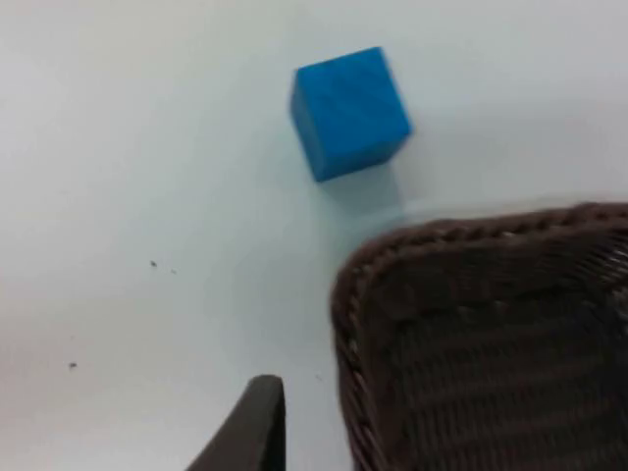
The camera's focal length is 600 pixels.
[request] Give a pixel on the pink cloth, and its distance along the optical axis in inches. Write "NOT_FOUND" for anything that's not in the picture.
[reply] NOT_FOUND
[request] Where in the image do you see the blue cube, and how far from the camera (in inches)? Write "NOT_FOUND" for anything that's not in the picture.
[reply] <350, 112>, 12.0 inches
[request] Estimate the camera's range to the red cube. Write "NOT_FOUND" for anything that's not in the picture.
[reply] NOT_FOUND
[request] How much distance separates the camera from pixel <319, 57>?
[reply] Approximately 14.2 inches.
